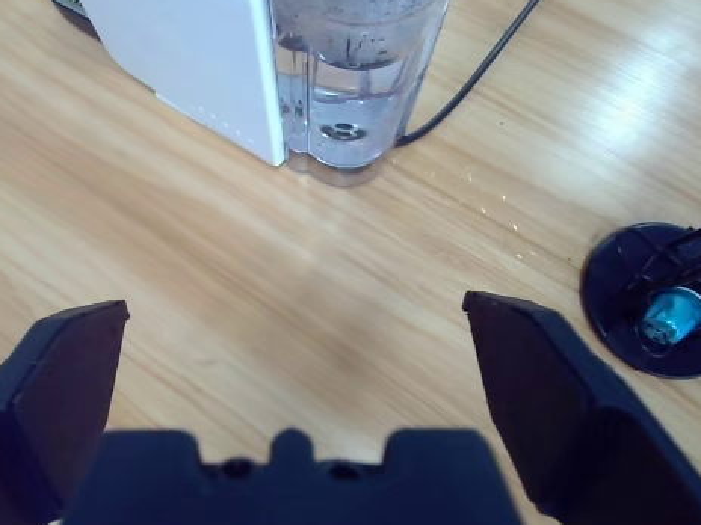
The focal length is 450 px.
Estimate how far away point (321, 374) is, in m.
0.310
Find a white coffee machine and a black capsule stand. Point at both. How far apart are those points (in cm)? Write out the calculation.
White coffee machine: pixel (293, 47), depth: about 23.3 cm
Black capsule stand: pixel (651, 258), depth: about 30.4 cm
Offset in the image plane: about 26.5 cm
Depth offset = 30.4 - 23.3 = 7.1 cm
Distance = sqrt(offset in the image plane^2 + depth offset^2) = sqrt(26.5^2 + 7.1^2) = 27.4 cm
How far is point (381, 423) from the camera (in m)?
0.301
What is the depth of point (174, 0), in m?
0.245
